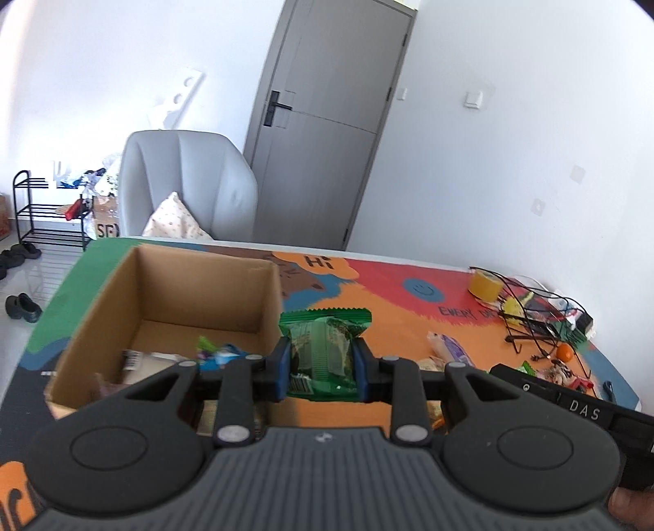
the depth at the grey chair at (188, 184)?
0.851 meters.
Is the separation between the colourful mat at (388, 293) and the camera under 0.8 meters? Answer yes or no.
Yes.
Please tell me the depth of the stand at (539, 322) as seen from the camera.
0.583 meters.
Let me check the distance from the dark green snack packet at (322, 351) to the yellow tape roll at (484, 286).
0.622 meters.
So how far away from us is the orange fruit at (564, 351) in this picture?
0.472 meters.
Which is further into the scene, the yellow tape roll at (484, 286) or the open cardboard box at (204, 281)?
The yellow tape roll.
